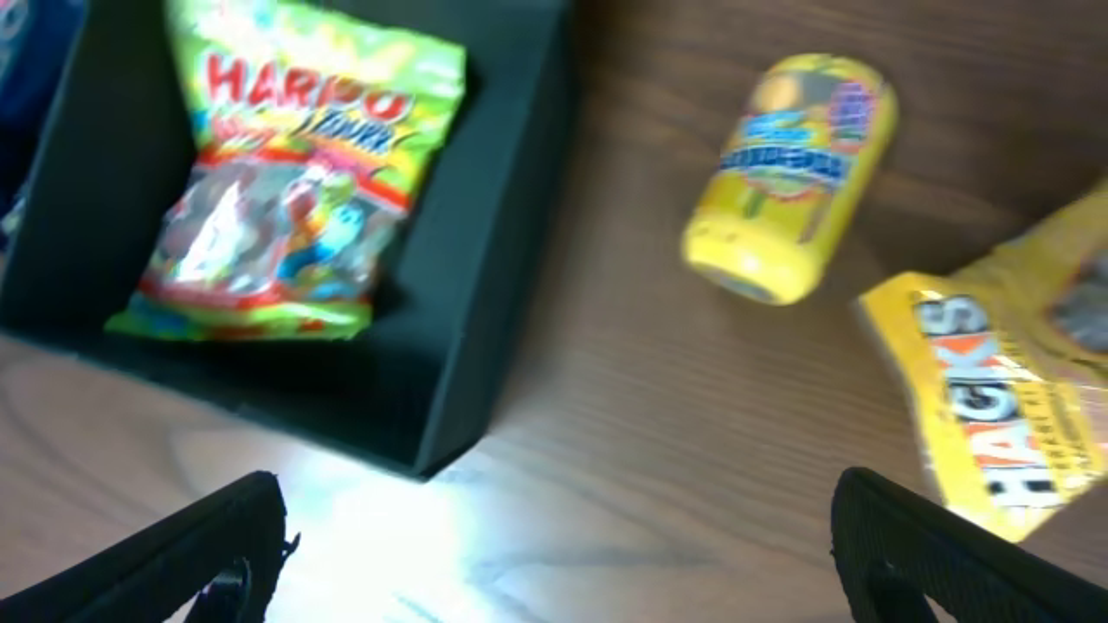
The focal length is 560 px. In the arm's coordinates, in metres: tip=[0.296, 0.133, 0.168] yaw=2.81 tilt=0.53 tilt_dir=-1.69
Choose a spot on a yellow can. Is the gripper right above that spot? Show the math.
Yellow can: at (795, 173)
Going straight down, the gripper lands at: (595, 413)
Error right in the picture ≈ 0.078 m
Error up in the picture ≈ 0.097 m
Picture right, in the arm's axes = (cos(yaw), sin(yaw)) = (cos(2.81), sin(2.81)) = (-0.946, 0.326)
Picture up, in the arm's axes = (-sin(yaw), cos(yaw)) = (-0.326, -0.946)
Move = error right · picture right + error up · picture up = 0.078 · (-0.946, 0.326) + 0.097 · (-0.326, -0.946) = (-0.105, -0.066) m
Target = tip + move = (0.296, 0.133) + (-0.105, -0.066) = (0.191, 0.067) m
Length of the move = √((-0.105)² + (-0.066)²) = 0.124 m
Lined up (within 0.02 m)? 0.124 ≥ 0.02, so no
